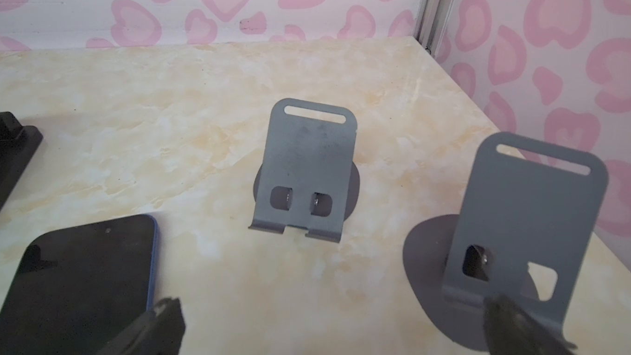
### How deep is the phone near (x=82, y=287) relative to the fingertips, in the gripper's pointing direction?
2.3 inches.

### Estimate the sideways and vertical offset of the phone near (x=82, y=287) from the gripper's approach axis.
5.3 inches left, then 2.3 inches down.

